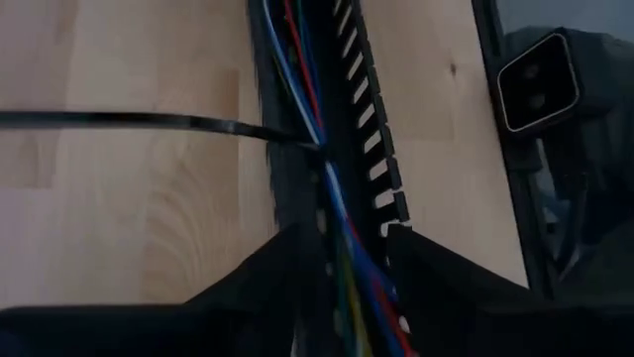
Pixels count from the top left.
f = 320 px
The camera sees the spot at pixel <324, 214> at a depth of 16.5 cm.
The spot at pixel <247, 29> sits 18.9 cm from the camera.
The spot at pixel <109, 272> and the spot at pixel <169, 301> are 3.0 cm apart.
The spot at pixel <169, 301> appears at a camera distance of 14.6 cm.
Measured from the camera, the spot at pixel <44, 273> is 14.0 cm away.
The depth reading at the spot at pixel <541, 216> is 19.2 cm.
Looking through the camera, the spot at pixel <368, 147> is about 17.3 cm away.
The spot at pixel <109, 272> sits 14.5 cm from the camera.
